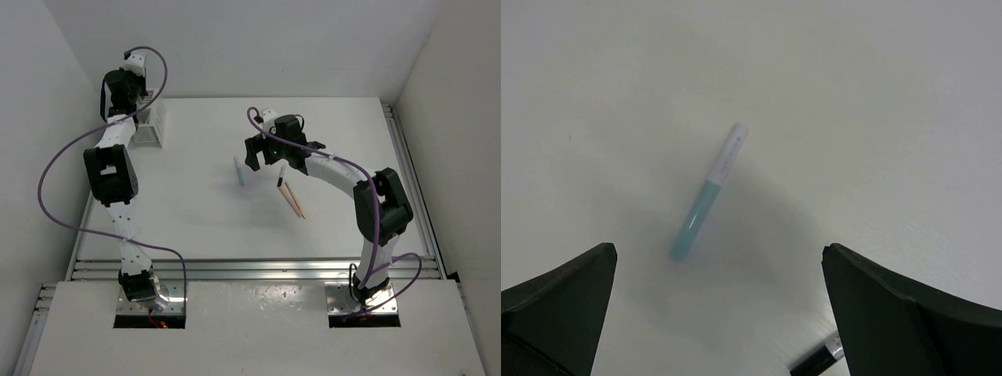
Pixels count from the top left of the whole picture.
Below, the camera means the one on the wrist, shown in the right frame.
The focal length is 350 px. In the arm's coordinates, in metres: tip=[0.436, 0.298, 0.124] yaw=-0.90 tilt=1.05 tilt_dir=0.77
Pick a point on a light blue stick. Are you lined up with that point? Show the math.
Light blue stick: at (707, 192)
Going straight down, the gripper lands at: (749, 258)
Gap right in the image ~ -0.033 m
Gap up in the image ~ 0.054 m
Image right, in the arm's axes = (cos(yaw), sin(yaw)) = (cos(-0.90), sin(-0.90)) = (0.622, -0.783)
Image up, in the arm's axes = (-sin(yaw), cos(yaw)) = (0.783, 0.622)
Move = gap right * image right + gap up * image up = -0.033 * (0.622, -0.783) + 0.054 * (0.783, 0.622) = (0.022, 0.059) m
Target = tip + move = (0.436, 0.298) + (0.022, 0.059) = (0.458, 0.357) m
Distance to move = sqrt(0.022**2 + 0.059**2) = 0.063 m
Lined up (within 0.02 m)? 0.063 >= 0.02, so no
